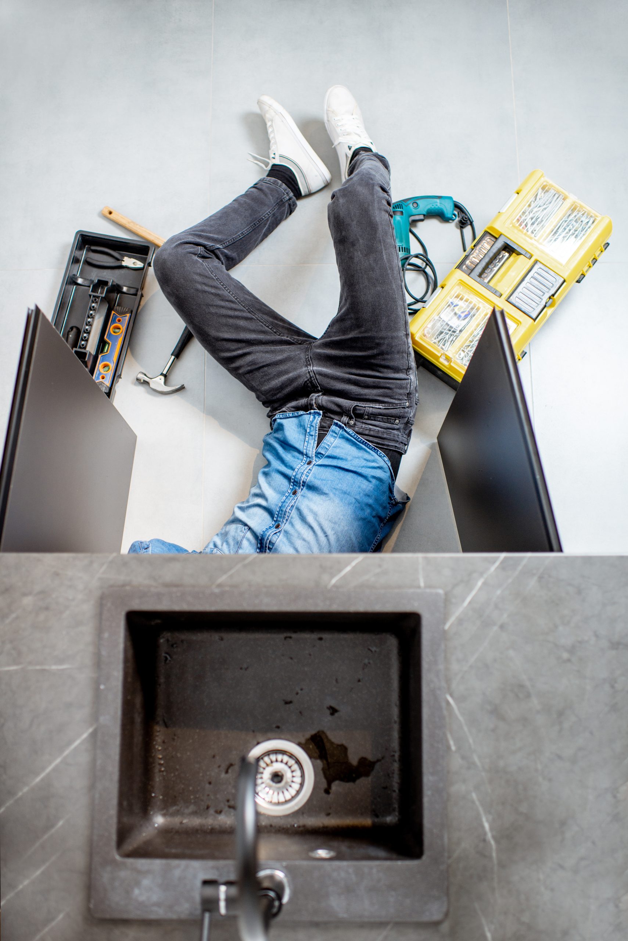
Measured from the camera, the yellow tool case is 153 cm away.
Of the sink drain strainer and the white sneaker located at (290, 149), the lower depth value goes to the sink drain strainer.
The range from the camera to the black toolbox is 160 cm.
